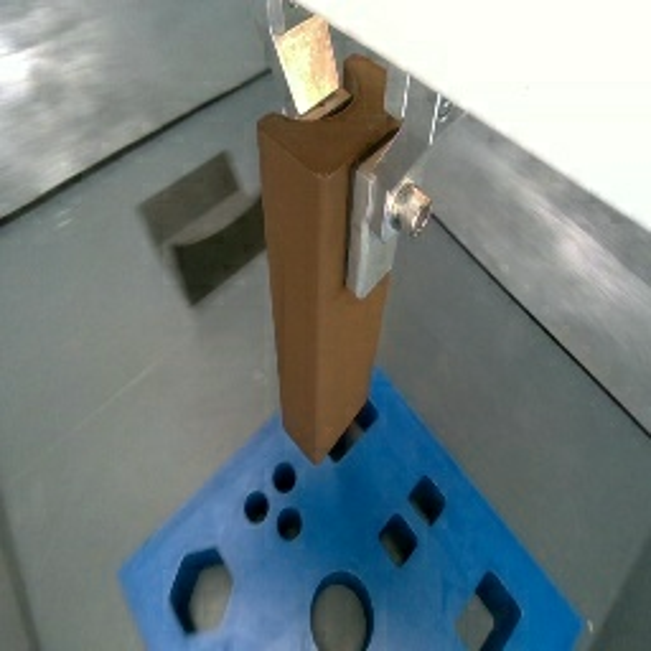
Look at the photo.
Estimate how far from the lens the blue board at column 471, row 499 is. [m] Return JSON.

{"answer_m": 0.301}

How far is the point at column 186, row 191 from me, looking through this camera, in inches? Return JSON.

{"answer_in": 18.6}

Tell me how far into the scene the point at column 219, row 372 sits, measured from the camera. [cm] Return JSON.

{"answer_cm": 40.2}

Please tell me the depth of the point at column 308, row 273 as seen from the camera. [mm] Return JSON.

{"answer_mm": 136}

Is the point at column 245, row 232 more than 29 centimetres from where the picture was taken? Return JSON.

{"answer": true}

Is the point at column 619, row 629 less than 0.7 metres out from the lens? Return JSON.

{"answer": true}

